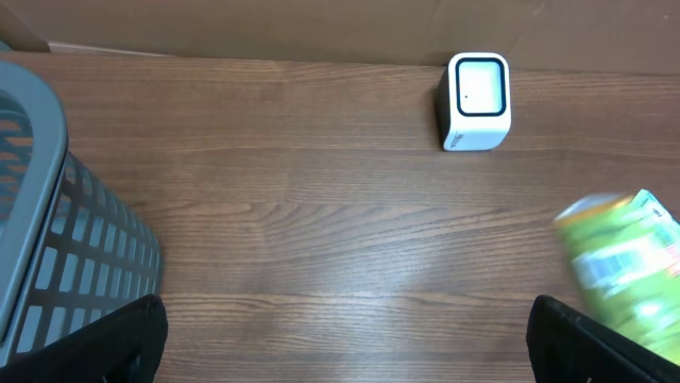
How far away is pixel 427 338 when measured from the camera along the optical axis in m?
0.44

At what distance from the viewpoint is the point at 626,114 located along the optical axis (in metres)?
0.58

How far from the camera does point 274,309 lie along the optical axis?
44.0 cm

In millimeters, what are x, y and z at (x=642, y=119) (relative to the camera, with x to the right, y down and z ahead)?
(507, -124, 577)

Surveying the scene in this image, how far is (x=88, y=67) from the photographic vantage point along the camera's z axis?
21.68 inches

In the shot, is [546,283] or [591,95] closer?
[546,283]

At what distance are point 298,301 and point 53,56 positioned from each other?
0.56 metres

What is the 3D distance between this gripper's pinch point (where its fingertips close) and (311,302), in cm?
36.8

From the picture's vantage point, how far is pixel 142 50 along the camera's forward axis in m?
0.58

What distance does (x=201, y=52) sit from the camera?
22.99 inches

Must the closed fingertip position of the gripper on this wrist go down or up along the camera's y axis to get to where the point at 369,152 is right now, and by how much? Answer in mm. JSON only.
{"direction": "up", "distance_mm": 95}

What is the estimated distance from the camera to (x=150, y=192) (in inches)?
19.07

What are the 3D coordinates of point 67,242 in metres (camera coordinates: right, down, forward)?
(-0.194, 0.035, 0.240)

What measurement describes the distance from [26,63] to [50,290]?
523 mm

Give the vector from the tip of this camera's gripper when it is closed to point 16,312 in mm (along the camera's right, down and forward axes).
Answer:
(-165, 27, 79)

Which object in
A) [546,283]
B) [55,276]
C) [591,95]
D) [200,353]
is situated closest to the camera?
[55,276]

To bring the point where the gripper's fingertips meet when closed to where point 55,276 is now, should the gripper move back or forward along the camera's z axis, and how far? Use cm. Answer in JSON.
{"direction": "forward", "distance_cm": 13.5}

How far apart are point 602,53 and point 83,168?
73.4 centimetres

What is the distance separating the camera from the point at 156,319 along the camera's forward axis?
0.09 metres

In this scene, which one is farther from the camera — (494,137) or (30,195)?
(494,137)

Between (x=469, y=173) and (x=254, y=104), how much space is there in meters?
0.35

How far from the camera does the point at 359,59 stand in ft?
1.93

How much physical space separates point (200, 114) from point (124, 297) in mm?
297

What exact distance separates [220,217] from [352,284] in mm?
203

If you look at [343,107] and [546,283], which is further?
[343,107]

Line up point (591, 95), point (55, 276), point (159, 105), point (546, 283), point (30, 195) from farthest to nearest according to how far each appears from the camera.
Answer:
point (591, 95) → point (159, 105) → point (546, 283) → point (55, 276) → point (30, 195)

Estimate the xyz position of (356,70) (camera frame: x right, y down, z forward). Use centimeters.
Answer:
(2.3, -20.5, 57.8)
